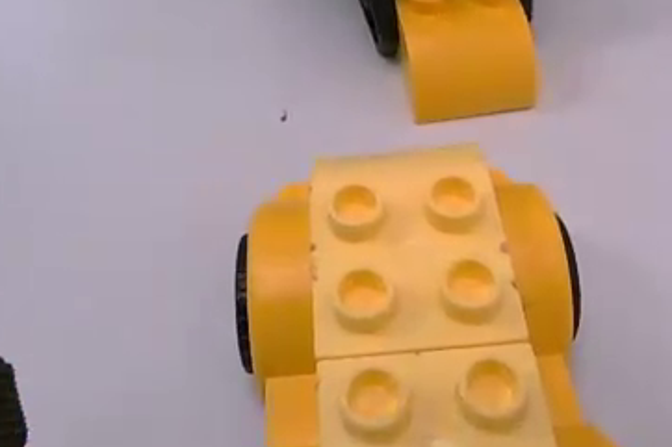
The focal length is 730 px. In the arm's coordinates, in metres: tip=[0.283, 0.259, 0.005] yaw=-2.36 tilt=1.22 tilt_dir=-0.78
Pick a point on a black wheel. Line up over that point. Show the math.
Black wheel: at (242, 247)
Where the gripper would land: (368, 409)
Gap right in the image: about -0.023 m
Gap up in the image: about 0.035 m
Image right, in the arm's axes = (cos(yaw), sin(yaw)) = (cos(-2.36), sin(-2.36)) = (-0.710, -0.704)
Image up, in the arm's axes = (-sin(yaw), cos(yaw)) = (0.704, -0.710)
Move = gap right * image right + gap up * image up = -0.023 * (-0.710, -0.704) + 0.035 * (0.704, -0.710) = (0.041, -0.009) m
Target = tip + move = (0.283, 0.259) + (0.041, -0.009) = (0.324, 0.250) m
Length of the move = sqrt(0.041^2 + (-0.009)^2) = 0.042 m
Lined up already (within 0.02 m)? 0.042 >= 0.02, so no
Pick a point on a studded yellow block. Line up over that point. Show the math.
Studded yellow block: at (468, 58)
Where the gripper would land: (368, 409)
Gap right in the image: about 0.025 m
Gap up in the image: about 0.099 m
Image right, in the arm's axes = (cos(yaw), sin(yaw)) = (cos(-2.36), sin(-2.36)) = (-0.710, -0.704)
Image up, in the arm's axes = (-sin(yaw), cos(yaw)) = (0.704, -0.710)
Move = gap right * image right + gap up * image up = 0.025 * (-0.710, -0.704) + 0.099 * (0.704, -0.710) = (0.052, -0.088) m
Target = tip + move = (0.283, 0.259) + (0.052, -0.088) = (0.335, 0.171) m
Length of the move = sqrt(0.052^2 + (-0.088)^2) = 0.102 m
Lined up already (within 0.02 m)? 0.102 >= 0.02, so no
